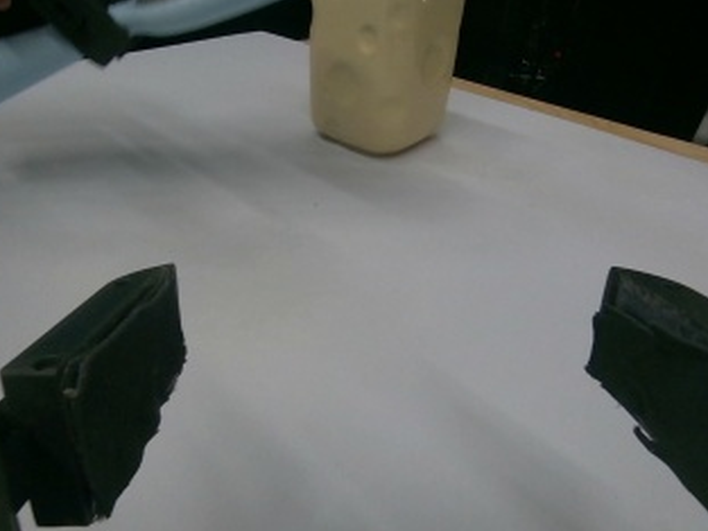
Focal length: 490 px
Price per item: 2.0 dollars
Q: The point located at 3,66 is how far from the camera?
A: It's roughly 258 mm from the lens.
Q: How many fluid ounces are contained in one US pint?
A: 16 US fluid ounces
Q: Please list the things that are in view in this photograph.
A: In view are a white tabletop, a pale yellow dimpled object, a light blue object partly out of frame, and dark gripper fingers.
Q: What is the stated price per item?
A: 2.0 dollars
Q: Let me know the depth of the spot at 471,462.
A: 165 mm.
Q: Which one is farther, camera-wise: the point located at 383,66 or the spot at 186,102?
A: That's the spot at 186,102.
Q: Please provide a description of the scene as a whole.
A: The photograph shows a white tabletop with a pale yellow, dimpled object standing near its far edge. A light blue object with a dark piece beside it enters from the upper left corner, and two dark gripper fingers appear at the left and right sides. The background beyond the table is mostly black.
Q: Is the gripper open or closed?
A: The gripper is open.
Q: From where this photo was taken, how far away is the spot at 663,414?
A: About 78 mm from the camera.
